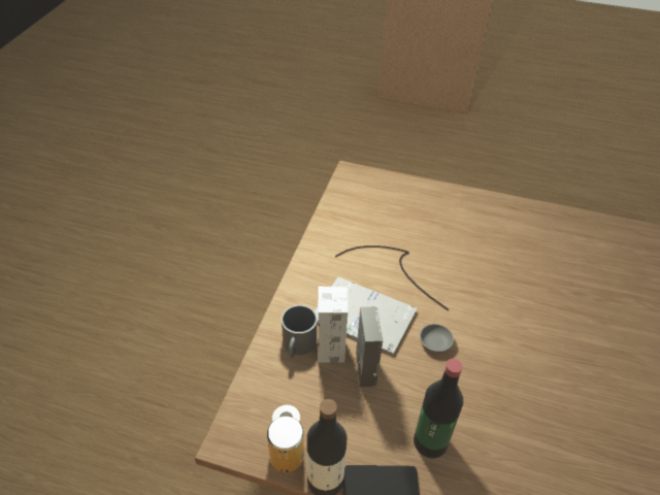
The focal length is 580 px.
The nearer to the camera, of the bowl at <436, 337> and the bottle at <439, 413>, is the bottle.
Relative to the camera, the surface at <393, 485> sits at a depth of 3.9 ft.
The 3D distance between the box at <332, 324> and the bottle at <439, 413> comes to 1.0 ft.
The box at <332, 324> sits 4.3 ft from the camera.
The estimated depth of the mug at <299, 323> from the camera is 4.8 ft.
